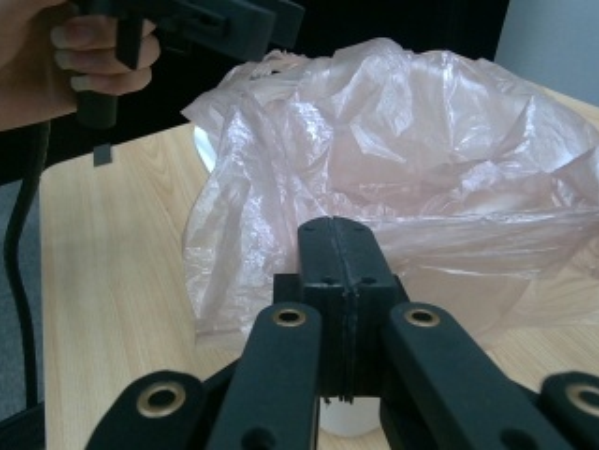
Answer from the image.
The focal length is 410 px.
> Find the real distance, not the image one, between the spot at (15, 36) and the spot at (403, 362).
1) 0.690 meters
2) 1.175 meters
3) 0.238 meters
4) 0.405 meters
3)
> Please report the distance between the lens and the spot at (8, 359).
1) 1.835 meters
2) 0.988 meters
2)
> depth from camera for the spot at (139, 102)
1) 0.810 meters
2) 1.318 meters
3) 0.498 meters
4) 0.306 meters
2)
> Let me know whether the spot at (49, 284) is farther from the camera than 0.5 meters.
1) Yes
2) No
2)
> How much further from the lens than the spot at (403, 362) is the spot at (360, 239)?
1) 0.032 meters
2) 0.047 meters
3) 0.070 meters
4) 0.104 meters
1)
> So how far away from us is the spot at (15, 36) in this picture?
1) 0.070 meters
2) 0.042 meters
3) 0.118 meters
4) 0.199 meters
4)
